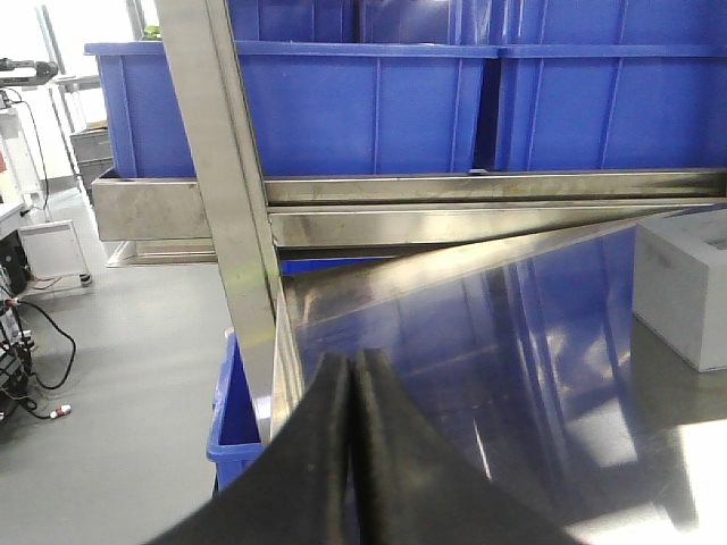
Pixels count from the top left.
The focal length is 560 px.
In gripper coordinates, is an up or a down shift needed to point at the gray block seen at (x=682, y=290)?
It's down in the gripper's frame.
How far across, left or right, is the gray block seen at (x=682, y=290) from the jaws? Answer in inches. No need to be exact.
I'd say 9 inches to the right.
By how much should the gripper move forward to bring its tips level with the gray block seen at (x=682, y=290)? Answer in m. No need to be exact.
It's 0.25 meters.
